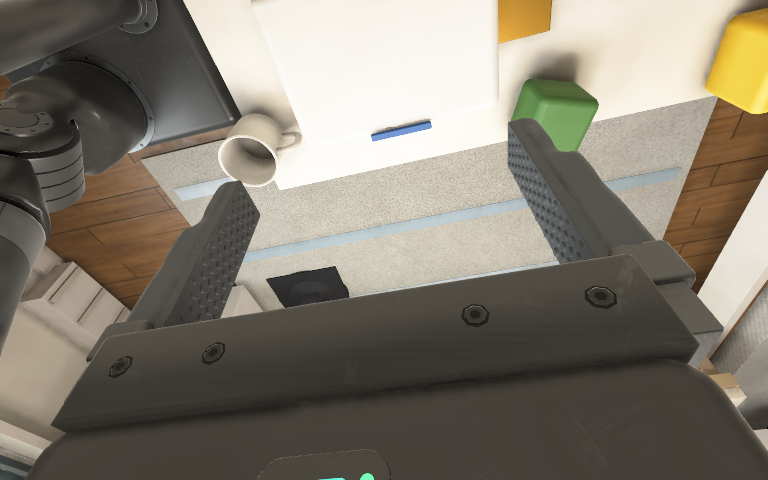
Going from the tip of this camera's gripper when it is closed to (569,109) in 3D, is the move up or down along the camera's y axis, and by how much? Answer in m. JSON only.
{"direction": "up", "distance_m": 0.157}

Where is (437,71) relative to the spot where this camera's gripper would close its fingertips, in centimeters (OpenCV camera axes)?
(6.8, -17.0, 27.0)

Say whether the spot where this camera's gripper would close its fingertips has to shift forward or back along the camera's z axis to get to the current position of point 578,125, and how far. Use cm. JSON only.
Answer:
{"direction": "forward", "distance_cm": 37.4}

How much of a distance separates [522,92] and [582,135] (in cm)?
11.3

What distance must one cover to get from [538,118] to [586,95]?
0.249 feet

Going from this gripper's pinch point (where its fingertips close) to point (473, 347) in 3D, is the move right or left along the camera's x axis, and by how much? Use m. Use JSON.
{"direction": "right", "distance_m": 0.019}

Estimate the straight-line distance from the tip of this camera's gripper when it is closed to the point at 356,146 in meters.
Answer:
0.50

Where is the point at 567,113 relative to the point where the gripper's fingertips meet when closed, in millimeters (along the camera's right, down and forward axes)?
(267, -152, 361)

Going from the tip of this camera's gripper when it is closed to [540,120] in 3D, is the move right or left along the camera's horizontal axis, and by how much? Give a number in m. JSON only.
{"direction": "right", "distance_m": 0.232}

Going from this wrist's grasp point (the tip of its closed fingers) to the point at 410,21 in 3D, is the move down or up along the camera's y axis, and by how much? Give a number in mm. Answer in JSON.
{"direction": "up", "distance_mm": 207}

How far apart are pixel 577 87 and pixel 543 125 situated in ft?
0.29

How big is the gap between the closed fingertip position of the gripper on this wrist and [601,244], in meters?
0.09

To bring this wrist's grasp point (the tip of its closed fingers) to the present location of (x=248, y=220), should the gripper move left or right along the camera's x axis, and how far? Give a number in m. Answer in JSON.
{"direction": "left", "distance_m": 0.053}

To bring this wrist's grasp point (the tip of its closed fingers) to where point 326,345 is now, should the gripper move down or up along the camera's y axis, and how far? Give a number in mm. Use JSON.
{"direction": "down", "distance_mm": 48}

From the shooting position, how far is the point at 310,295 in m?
2.12

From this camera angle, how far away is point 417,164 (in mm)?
1608

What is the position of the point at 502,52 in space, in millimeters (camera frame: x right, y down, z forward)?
(178, -282, 540)

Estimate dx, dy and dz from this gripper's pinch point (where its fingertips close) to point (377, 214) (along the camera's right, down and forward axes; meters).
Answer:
(-0.028, -0.099, 1.638)

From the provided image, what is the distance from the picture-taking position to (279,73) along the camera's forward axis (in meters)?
0.42

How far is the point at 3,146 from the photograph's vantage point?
41.8 cm
